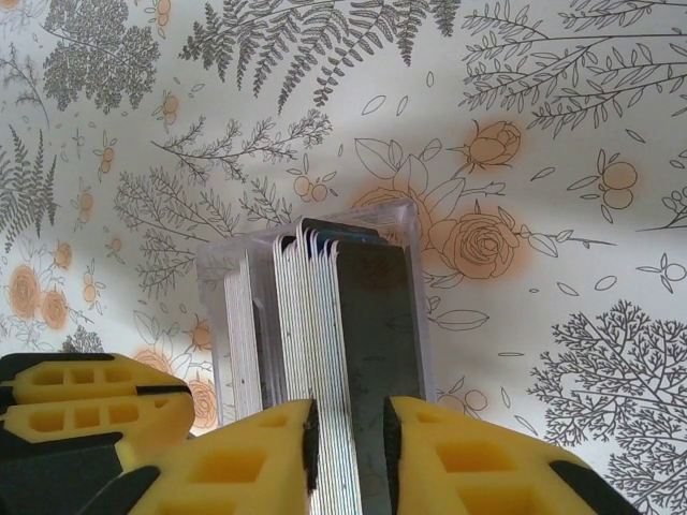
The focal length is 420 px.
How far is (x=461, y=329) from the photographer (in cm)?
16.9

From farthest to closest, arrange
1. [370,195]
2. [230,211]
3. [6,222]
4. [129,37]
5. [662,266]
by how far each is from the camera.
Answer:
[6,222] → [129,37] → [230,211] → [370,195] → [662,266]

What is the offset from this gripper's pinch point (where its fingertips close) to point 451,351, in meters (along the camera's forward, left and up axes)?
(0.078, -0.042, -0.003)

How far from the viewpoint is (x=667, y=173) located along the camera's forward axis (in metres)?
0.139

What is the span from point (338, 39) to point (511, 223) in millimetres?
116

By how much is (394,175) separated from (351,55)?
0.061 meters

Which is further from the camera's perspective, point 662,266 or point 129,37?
point 129,37

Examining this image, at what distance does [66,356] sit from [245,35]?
0.176 meters

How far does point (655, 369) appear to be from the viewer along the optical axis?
14.0 cm

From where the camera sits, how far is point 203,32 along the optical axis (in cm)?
23.1

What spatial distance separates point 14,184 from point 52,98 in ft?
0.249

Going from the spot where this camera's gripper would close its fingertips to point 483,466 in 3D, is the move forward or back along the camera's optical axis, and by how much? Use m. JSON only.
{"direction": "back", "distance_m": 0.022}

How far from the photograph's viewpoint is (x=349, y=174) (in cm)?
19.1

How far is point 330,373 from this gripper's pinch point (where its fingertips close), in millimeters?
26

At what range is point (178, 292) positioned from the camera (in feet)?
0.786

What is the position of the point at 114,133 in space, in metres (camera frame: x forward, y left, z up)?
(0.265, 0.148, 0.079)

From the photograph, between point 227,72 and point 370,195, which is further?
point 227,72

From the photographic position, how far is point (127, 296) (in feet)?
0.852

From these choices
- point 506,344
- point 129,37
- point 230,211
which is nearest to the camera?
point 506,344

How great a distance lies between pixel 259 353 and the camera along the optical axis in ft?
0.487

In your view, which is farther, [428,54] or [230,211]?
[230,211]

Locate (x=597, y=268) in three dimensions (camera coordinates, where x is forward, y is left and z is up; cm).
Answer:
(14.8, -8.9, -0.4)

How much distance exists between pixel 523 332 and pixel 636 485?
2.43 inches

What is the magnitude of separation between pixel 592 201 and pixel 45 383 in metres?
0.213

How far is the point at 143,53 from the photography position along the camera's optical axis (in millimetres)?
253

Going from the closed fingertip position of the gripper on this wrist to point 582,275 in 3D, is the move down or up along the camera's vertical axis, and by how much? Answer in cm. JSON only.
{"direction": "up", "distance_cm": 2.9}

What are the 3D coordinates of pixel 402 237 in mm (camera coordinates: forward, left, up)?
(180, -24, 8)
